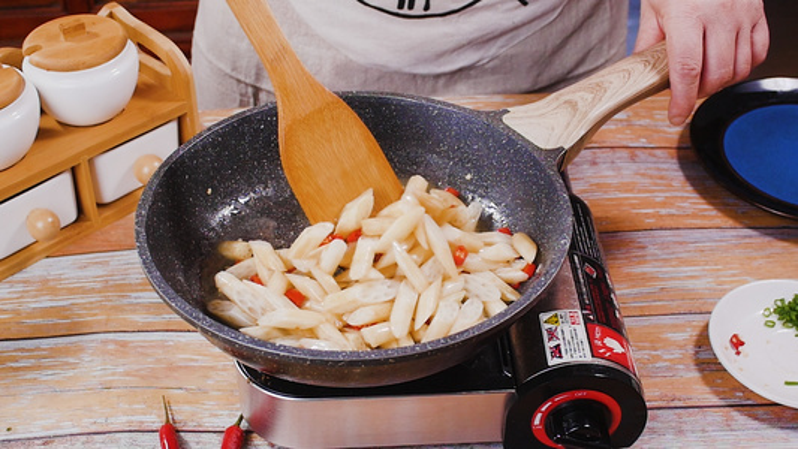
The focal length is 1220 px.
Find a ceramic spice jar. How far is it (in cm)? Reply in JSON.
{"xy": [81, 68], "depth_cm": 92.4}
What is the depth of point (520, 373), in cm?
79.2
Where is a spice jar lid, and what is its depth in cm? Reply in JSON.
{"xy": [75, 42], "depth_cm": 93.2}
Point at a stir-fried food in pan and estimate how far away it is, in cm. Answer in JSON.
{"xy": [376, 276], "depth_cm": 83.1}
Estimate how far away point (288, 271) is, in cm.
86.5
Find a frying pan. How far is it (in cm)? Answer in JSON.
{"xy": [410, 144], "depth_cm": 93.8}
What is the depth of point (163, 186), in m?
0.836
